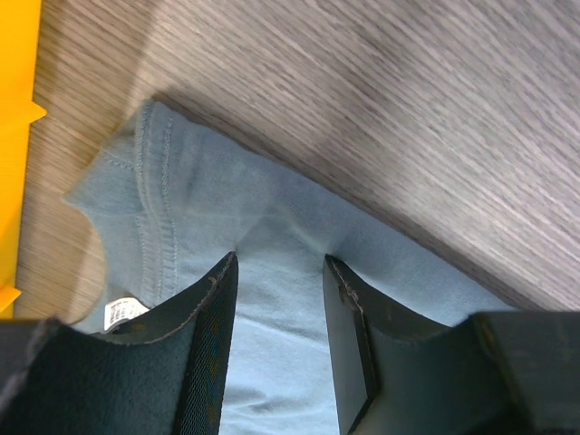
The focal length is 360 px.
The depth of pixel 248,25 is 10.6 cm.
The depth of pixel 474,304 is 15.3 cm.
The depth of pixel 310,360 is 20.3 cm.
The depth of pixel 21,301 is 22.3 cm.
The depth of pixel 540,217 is 12.6 cm.
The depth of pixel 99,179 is 14.5 cm.
